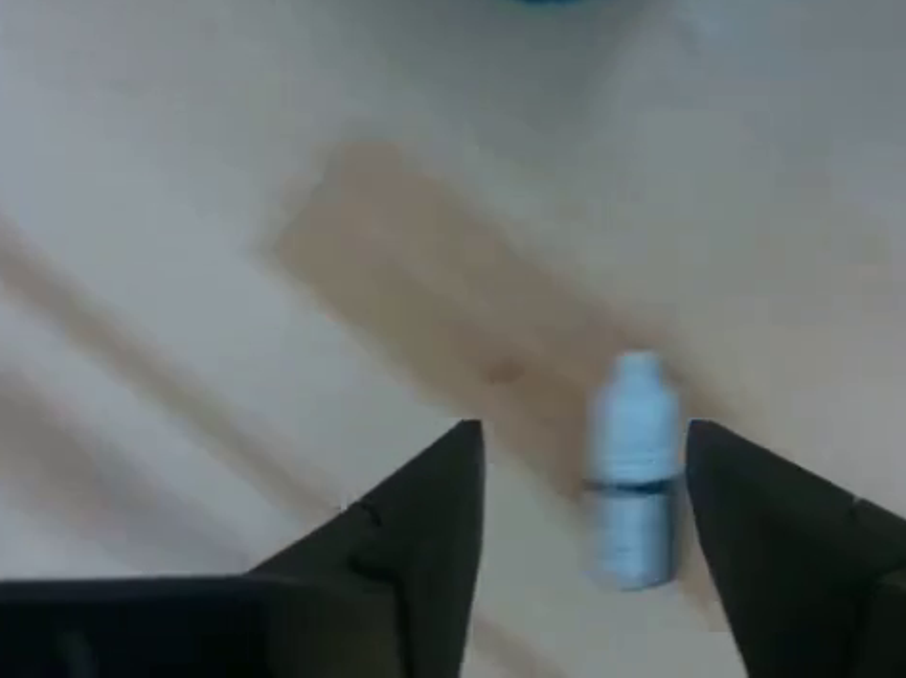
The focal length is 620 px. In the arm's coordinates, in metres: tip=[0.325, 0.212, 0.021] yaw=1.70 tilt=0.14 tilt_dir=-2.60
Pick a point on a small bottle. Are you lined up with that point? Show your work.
Small bottle: pixel (634, 466)
Spot straight below the gripper: (582, 385)
Error right in the picture ~ 0.010 m
Error up in the picture ~ -0.012 m
Picture right, in the arm's axes = (cos(yaw), sin(yaw)) = (cos(1.70), sin(1.70)) = (-0.129, 0.992)
Picture up, in the arm's axes = (-sin(yaw), cos(yaw)) = (-0.992, -0.129)
Move = error right * picture right + error up * picture up = 0.010 * (-0.129, 0.992) + (-0.012) * (-0.992, -0.129) = (0.011, 0.011) m
New position = tip + move = (0.325, 0.212) + (0.011, 0.011) = (0.336, 0.223) m
Length of the move = sqrt(0.011**2 + 0.011**2) = 0.016 m
Lined up (within 0.02 m)? 0.016 < 0.02, so yes
